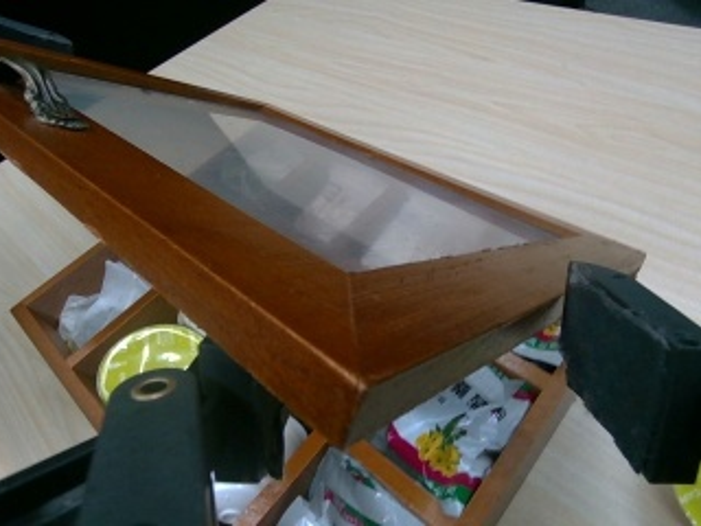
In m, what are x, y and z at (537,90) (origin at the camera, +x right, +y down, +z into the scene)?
(0.154, -0.141, 0.378)

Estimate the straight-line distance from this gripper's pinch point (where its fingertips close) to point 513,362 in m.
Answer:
0.094

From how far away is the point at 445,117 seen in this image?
38.3 cm

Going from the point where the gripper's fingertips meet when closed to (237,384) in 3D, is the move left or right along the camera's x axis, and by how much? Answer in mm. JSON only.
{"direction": "left", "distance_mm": 36}

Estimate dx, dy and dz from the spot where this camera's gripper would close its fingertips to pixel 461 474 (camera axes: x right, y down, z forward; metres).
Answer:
(0.022, 0.070, 0.061)

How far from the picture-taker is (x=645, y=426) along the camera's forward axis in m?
0.066

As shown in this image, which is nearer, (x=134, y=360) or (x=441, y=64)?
(x=134, y=360)

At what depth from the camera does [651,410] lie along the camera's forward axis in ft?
0.213

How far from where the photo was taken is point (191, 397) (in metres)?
0.065

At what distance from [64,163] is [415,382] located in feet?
0.260

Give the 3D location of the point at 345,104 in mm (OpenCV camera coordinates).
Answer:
(-4, -142, 429)

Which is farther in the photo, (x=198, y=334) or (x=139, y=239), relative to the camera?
(x=198, y=334)

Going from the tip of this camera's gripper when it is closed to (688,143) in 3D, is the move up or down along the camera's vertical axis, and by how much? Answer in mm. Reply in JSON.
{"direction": "up", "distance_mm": 91}

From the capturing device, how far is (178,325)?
261 mm

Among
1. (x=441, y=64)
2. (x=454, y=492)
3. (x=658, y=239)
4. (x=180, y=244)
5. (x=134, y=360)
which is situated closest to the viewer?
(x=180, y=244)

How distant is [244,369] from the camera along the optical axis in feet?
0.237

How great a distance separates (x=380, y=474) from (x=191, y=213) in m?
0.125

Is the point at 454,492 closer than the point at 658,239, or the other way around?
the point at 454,492

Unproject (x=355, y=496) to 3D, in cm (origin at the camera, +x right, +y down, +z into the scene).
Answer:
(0.2, 8.6, 17.4)

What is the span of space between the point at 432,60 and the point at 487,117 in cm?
10.7

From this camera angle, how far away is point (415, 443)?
7.25 inches

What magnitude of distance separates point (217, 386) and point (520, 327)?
0.175 ft

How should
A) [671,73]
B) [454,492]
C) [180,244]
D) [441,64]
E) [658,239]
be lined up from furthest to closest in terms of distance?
[441,64] → [671,73] → [658,239] → [454,492] → [180,244]

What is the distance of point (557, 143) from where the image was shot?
0.334m

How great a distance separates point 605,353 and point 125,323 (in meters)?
0.236

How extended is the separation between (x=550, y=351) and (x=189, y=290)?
0.523ft

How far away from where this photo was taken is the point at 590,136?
1.085 ft
